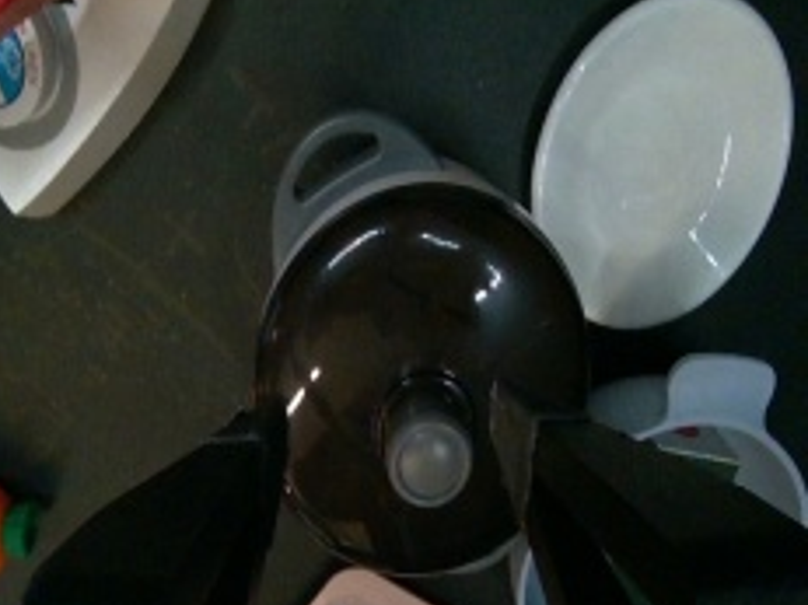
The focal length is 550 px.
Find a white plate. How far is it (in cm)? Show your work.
Location: (662, 152)
Edges: (546, 119), (775, 195)
Size in pixels = √((775 − 546)² + (195 − 119)²) = 241 px
Physical size ≈ 9.6 cm
Depth = focal length × physical size / size in pixels = 550 × 9.6 / 241 = 21.9 cm
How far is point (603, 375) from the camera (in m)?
0.250
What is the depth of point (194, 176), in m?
0.221
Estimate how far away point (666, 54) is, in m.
0.200
